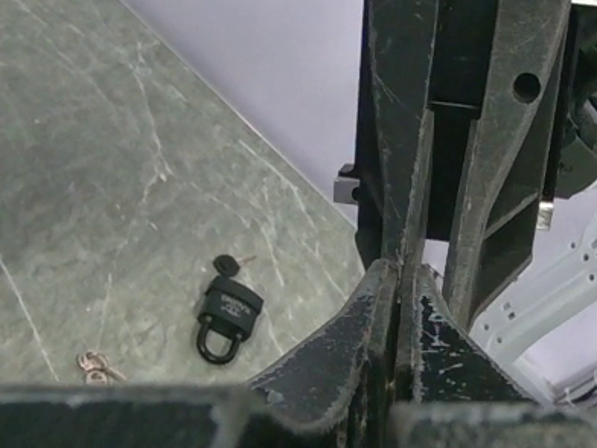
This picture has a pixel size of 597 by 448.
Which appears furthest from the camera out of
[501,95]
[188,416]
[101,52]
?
[101,52]

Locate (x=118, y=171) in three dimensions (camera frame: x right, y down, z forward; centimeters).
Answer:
(-18.4, -5.6, 74.1)

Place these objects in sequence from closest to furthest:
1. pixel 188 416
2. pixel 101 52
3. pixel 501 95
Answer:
pixel 188 416 < pixel 501 95 < pixel 101 52

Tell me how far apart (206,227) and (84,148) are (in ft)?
0.48

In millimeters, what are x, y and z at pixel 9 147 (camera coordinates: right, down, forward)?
(-267, -74, 683)

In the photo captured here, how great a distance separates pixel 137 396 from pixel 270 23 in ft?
3.04

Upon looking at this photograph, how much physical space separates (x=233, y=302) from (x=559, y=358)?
21.46 inches

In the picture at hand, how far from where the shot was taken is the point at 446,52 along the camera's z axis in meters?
0.19

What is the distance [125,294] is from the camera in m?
0.65

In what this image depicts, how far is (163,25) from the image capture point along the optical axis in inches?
39.08

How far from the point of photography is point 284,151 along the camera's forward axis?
39.12 inches

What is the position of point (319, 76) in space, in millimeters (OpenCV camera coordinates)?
(31, -205, 920)

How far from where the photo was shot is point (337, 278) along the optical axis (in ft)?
2.76

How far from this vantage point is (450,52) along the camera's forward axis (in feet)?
0.63

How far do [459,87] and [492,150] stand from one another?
2.8 cm

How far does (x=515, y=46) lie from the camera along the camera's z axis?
17.8cm

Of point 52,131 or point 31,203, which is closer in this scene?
point 31,203

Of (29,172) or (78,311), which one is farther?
(29,172)

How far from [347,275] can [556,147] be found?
2.129 feet

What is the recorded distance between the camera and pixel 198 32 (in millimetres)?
972

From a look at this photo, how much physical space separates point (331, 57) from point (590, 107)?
23.93 inches

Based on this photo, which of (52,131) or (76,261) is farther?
(52,131)

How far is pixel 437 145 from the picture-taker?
0.665ft
